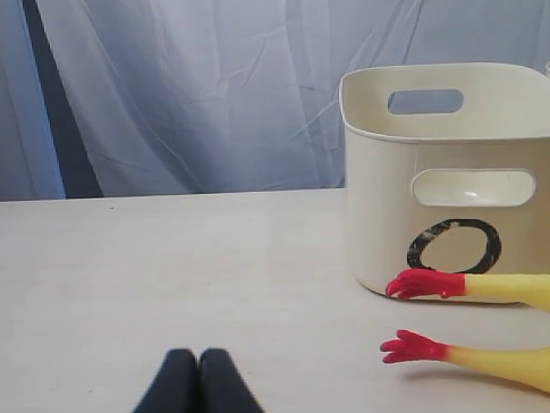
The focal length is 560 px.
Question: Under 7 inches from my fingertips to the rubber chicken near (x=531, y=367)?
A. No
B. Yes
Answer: A. No

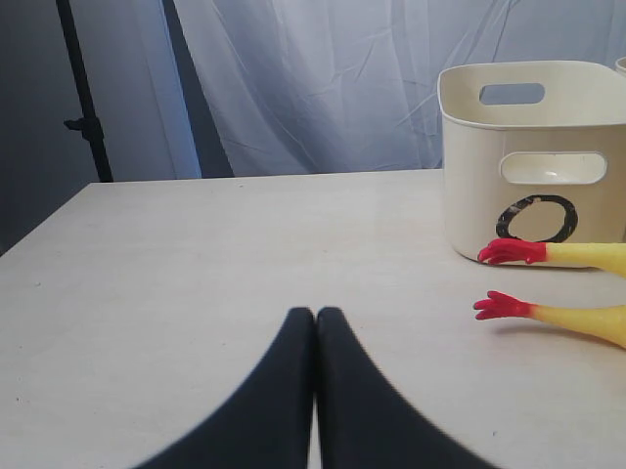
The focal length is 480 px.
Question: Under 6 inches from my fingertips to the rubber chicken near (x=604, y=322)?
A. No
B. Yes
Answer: A. No

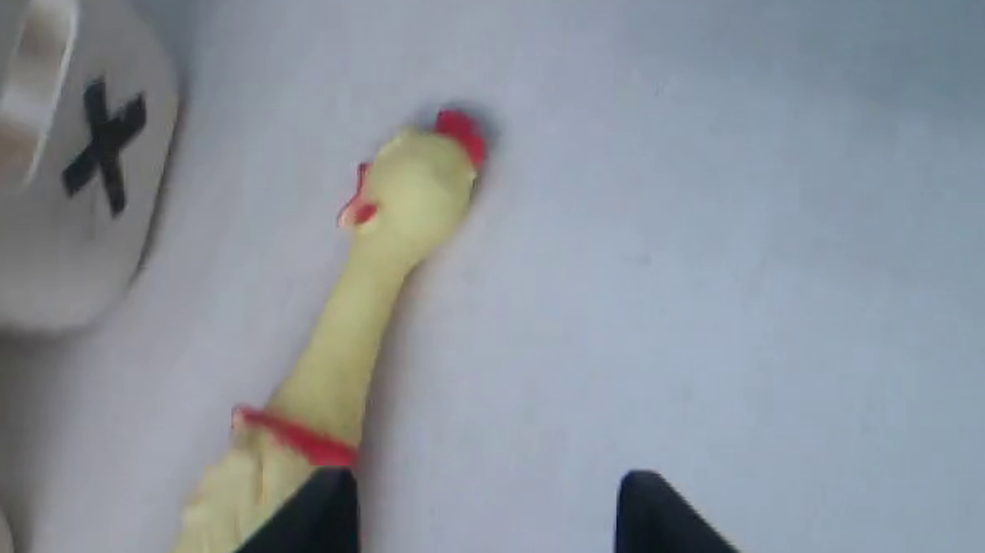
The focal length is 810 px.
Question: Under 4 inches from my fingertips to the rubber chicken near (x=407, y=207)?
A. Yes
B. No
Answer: B. No

